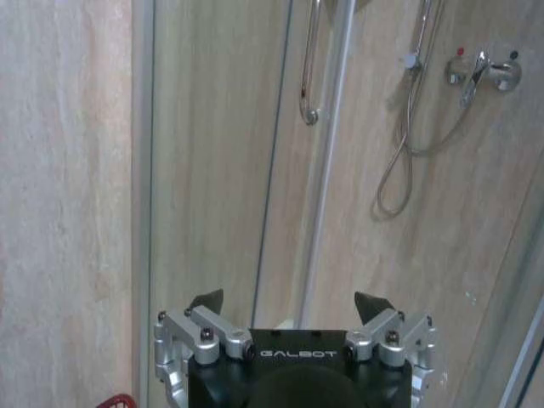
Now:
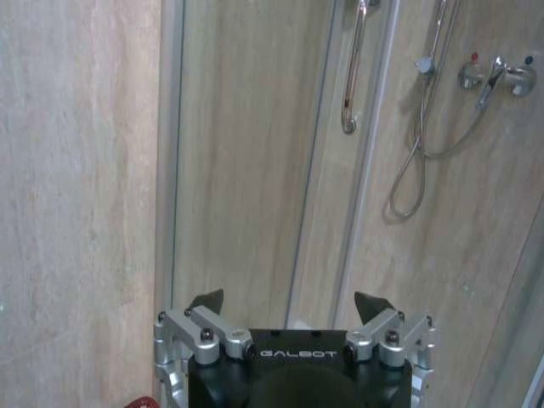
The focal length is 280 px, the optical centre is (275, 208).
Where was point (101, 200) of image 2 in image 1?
[71, 194]
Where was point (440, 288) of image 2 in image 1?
[428, 287]
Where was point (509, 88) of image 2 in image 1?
[495, 84]
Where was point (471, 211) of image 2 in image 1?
[458, 208]
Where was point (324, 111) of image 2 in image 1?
[285, 102]
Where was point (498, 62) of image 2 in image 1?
[482, 57]
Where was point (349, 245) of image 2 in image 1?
[314, 239]
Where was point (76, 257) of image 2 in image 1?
[45, 252]
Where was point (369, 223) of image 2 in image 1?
[357, 222]
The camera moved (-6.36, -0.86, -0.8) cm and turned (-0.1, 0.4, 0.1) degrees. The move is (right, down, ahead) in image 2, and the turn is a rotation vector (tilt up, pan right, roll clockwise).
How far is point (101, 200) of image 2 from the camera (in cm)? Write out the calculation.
Match in image 1: (71, 194)
Lens distortion: small
Without the rotation = (71, 194) rotated by (0.1, -0.4, -0.1) degrees = (68, 194)
Parallax in x = 68 - 101 = -33 px
Pixels from centre = 68 - 275 = -207 px
Depth = (focal length * move right - pixels from centre * move ahead) / parallax = (280 * (-6.36) - (-207) * (-0.8)) / (-33) = (-1780.8 - 165.6) / (-33) = -1946.4 / (-33) = 59.0 cm
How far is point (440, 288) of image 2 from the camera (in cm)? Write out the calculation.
Match in image 1: (428, 287)
Lens distortion: small, but non-square pixels can throw off triangulation
Depth ~ 109.3 cm
